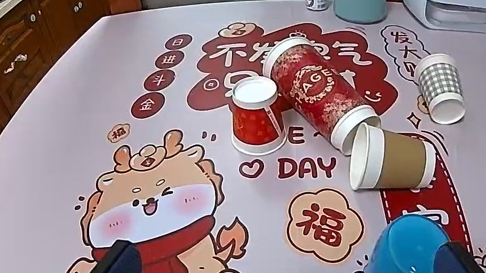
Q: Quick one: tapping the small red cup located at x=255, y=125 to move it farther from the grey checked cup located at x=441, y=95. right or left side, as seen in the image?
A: right
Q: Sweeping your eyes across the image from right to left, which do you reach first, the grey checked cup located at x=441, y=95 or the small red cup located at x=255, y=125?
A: the grey checked cup
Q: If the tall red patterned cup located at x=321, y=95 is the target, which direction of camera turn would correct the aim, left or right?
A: right
